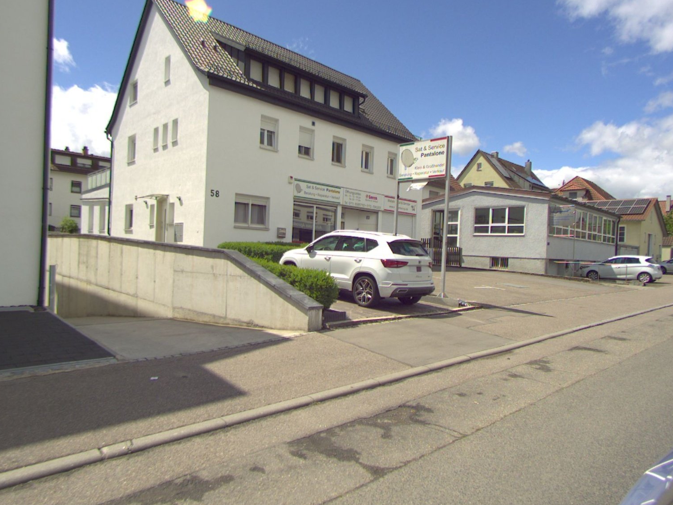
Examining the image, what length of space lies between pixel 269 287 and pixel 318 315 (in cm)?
126

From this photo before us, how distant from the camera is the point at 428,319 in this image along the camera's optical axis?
8890 millimetres

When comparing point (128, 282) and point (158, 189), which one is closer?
point (128, 282)

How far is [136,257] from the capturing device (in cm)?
1299

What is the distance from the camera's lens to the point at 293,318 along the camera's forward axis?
302 inches

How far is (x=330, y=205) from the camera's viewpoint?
21.4 m

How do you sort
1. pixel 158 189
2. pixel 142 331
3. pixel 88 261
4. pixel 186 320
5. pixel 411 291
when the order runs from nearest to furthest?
pixel 142 331 < pixel 411 291 < pixel 186 320 < pixel 88 261 < pixel 158 189

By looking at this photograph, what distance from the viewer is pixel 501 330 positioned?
8.47 metres

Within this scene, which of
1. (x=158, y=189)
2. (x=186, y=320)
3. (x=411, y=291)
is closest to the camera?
(x=411, y=291)

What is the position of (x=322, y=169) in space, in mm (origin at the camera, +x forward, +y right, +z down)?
(20711, -668, -3734)

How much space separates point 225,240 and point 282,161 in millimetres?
4377

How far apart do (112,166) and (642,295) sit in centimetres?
2559

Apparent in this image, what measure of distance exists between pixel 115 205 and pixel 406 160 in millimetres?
18109

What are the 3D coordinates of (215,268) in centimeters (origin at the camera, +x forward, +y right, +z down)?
(966, -271, 34)

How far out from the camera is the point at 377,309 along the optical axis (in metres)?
9.32

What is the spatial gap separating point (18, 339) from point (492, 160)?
4996 centimetres

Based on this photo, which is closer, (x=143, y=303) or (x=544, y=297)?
(x=143, y=303)

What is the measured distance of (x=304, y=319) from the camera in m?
7.46

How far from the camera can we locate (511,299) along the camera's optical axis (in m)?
12.8

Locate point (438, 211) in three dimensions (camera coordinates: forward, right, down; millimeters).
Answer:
(34374, 7669, -3038)

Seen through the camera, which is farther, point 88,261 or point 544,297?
point 88,261

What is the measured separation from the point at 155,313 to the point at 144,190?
426 inches

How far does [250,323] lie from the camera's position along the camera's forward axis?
28.3ft
